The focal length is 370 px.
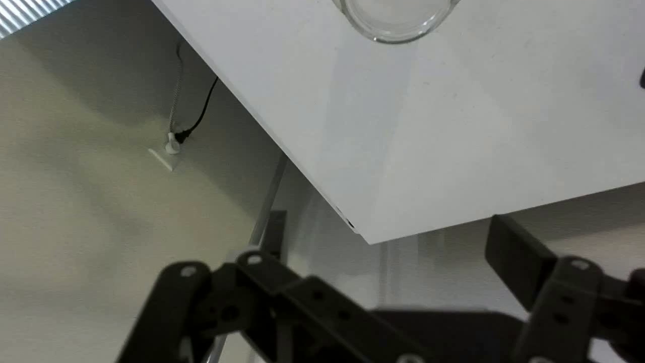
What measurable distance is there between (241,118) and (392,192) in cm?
68.8

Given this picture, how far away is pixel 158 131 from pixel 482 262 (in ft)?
2.46

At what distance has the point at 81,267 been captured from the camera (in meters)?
0.65

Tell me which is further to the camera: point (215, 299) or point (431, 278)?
point (431, 278)

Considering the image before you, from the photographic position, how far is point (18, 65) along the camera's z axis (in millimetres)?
648

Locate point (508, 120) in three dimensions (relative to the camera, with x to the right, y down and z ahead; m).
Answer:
(0.207, -0.069, 0.412)

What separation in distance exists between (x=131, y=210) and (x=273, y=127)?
0.44 m

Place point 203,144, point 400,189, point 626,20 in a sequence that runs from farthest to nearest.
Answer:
point 203,144 → point 400,189 → point 626,20

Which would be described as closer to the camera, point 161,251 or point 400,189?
point 400,189

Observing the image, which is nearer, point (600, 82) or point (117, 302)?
point (600, 82)

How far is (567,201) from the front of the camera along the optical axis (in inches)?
25.46

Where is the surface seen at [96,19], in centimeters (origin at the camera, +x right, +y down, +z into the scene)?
(-48.3, -34.9, 79.2)

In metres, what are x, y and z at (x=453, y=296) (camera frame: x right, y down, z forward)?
(0.250, 0.216, 0.705)

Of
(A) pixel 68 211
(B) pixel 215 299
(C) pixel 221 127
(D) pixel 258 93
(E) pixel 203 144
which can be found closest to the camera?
(B) pixel 215 299

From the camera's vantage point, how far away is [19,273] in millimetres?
579

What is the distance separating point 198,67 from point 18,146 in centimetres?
49.3

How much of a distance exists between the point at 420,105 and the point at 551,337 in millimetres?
369

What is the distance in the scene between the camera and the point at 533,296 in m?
0.13

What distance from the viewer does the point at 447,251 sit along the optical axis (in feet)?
2.54

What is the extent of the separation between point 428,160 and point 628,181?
22.8cm

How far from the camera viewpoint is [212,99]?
3.340ft

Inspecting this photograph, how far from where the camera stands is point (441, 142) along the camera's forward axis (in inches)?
17.76

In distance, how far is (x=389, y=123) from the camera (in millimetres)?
446
